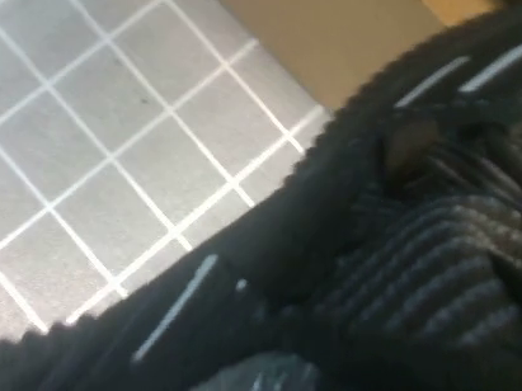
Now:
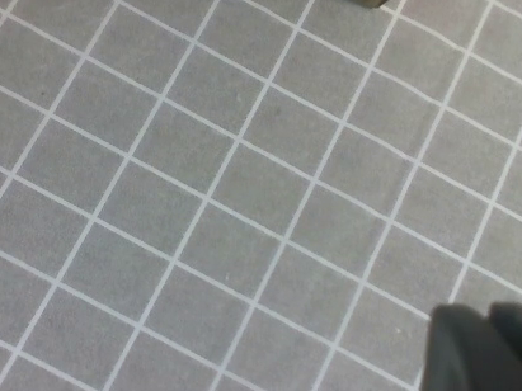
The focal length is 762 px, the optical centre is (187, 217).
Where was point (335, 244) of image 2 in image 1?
out of view
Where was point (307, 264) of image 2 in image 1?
out of view
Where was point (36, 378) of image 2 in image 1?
out of view
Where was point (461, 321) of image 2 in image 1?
on the gripper
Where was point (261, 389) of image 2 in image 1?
out of view
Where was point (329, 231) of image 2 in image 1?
out of view
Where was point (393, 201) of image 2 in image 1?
out of view
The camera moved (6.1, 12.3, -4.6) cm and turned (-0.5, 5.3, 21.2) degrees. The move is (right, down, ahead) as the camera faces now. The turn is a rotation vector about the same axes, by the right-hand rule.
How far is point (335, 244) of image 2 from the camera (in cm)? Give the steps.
Same point in image 1: out of view, so can't triangulate
Estimated depth ~ 41.4 cm
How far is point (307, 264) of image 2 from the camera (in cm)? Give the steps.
Same point in image 1: out of view, so can't triangulate
Estimated depth ~ 40.9 cm
